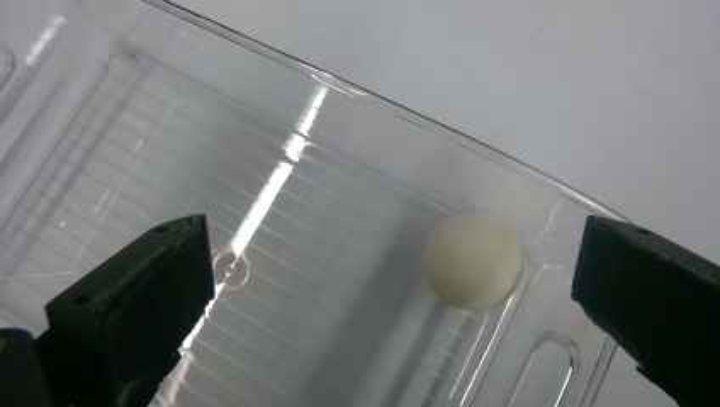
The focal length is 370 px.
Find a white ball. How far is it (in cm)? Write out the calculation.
Position in the image: (472, 248)
Opposite edges: (424, 245), (518, 276)
Size in the image = √((518 − 424)² + (276 − 245)²) = 99 px
Actual size ≈ 4.6 cm
Distance = focal length × actual size / size in the image = 370 × 4.6 / 99 = 17.2 cm
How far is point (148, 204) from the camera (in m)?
0.196
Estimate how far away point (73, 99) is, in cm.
21.0
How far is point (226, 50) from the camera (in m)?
0.208
